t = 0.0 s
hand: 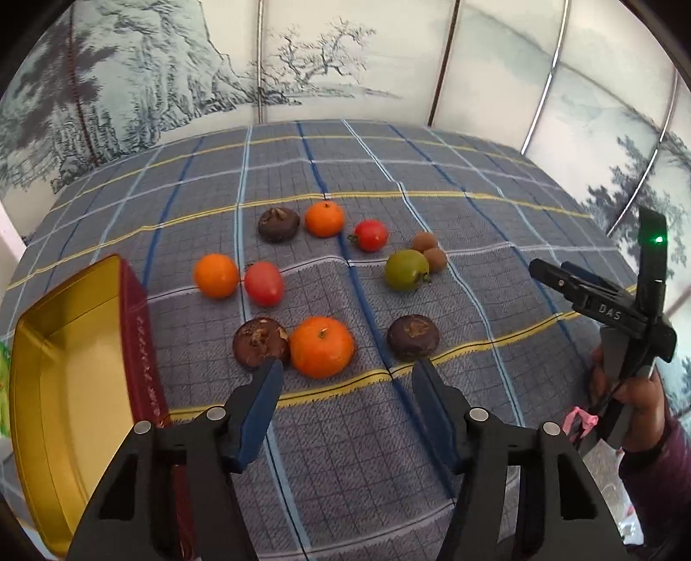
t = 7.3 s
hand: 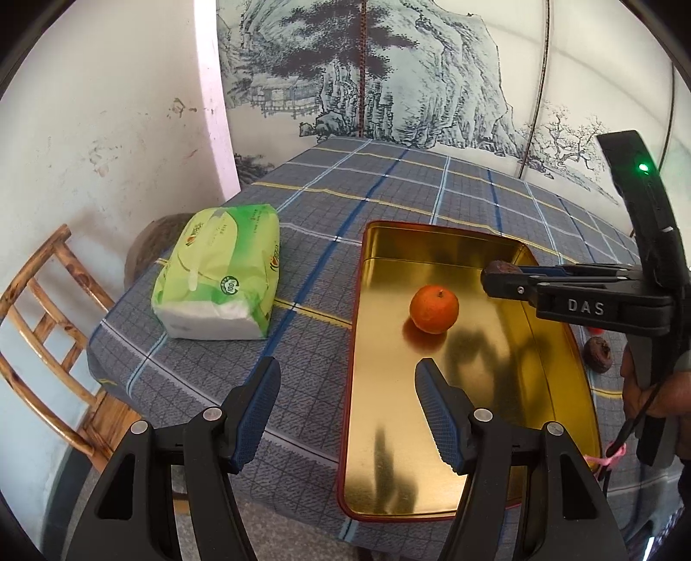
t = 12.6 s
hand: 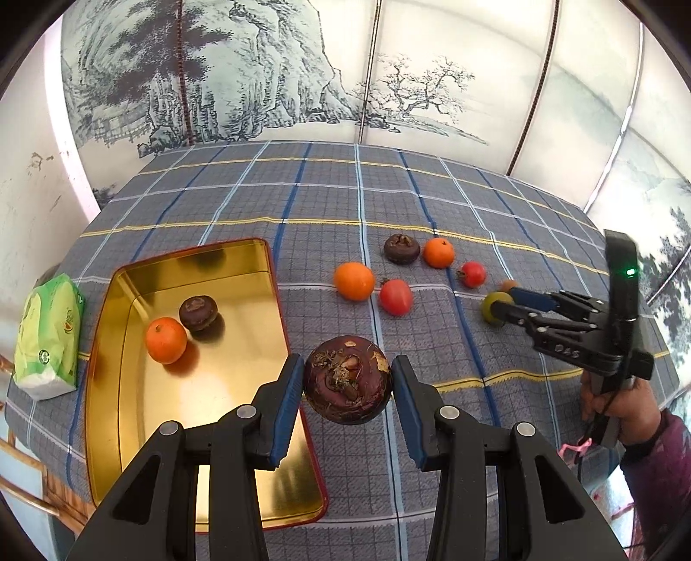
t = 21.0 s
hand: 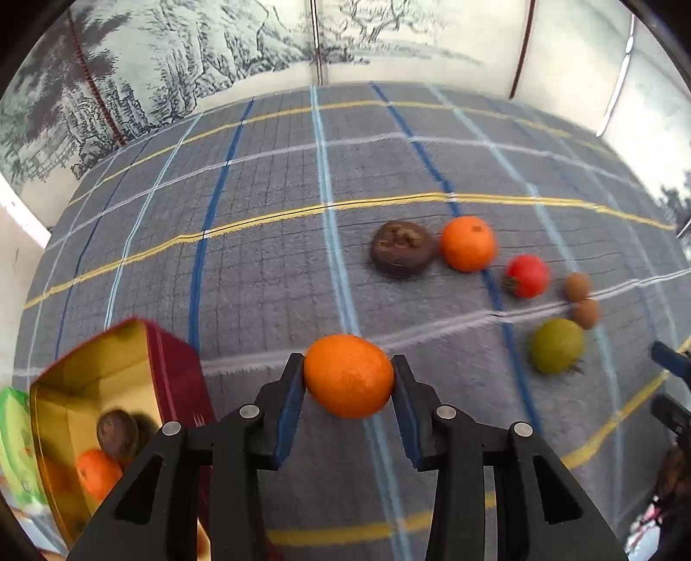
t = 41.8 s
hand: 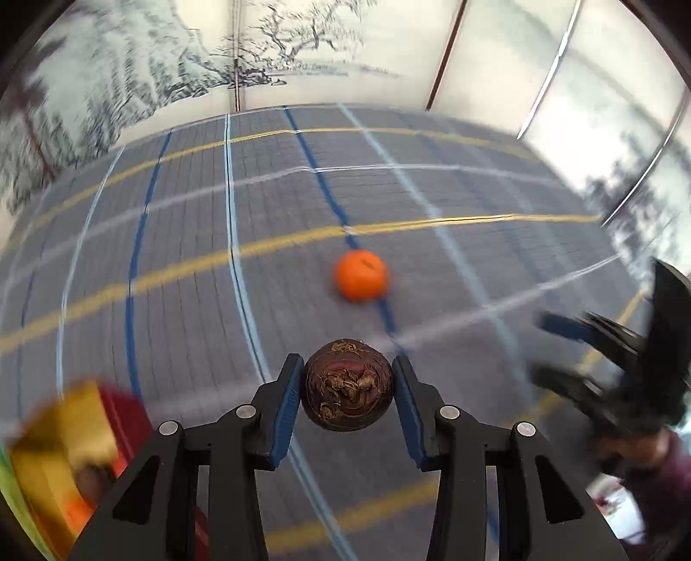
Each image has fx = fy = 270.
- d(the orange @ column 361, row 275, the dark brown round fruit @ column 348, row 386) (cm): 10.0
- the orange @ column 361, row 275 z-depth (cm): 18.5
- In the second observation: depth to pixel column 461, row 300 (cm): 24.3
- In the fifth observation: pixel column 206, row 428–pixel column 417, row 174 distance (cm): 34.2
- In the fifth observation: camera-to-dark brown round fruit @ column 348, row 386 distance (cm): 9.9
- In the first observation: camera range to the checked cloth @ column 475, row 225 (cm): 30.7
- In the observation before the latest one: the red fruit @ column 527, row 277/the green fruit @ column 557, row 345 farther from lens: red fruit
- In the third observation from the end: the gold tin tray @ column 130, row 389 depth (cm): 17.3
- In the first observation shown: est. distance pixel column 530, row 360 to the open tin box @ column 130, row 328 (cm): 32.9
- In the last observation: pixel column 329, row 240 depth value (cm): 23.1
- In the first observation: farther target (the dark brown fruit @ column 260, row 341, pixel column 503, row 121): pixel column 503, row 121
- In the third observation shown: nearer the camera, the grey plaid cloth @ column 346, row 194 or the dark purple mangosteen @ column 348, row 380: dark purple mangosteen
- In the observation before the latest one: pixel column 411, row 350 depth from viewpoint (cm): 14.6
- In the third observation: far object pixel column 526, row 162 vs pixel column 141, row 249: pixel column 526, row 162
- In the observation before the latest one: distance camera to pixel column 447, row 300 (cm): 15.9
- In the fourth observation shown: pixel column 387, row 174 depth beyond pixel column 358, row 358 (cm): 11.8
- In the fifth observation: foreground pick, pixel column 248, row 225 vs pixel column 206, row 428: pixel column 206, row 428
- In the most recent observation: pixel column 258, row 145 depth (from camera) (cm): 30.3
